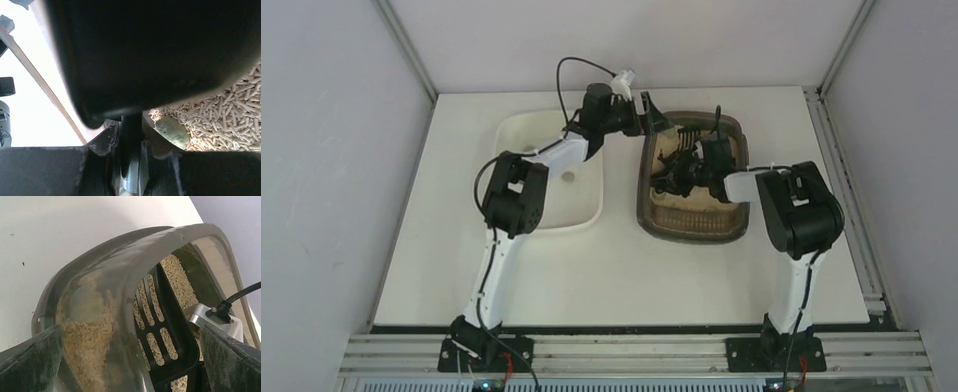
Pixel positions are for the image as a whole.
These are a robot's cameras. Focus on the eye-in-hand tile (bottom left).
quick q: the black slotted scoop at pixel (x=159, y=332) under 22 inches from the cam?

yes

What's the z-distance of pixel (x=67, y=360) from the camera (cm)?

15.1 centimetres

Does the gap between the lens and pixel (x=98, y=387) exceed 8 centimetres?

yes

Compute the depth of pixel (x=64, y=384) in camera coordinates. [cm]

15.0 centimetres

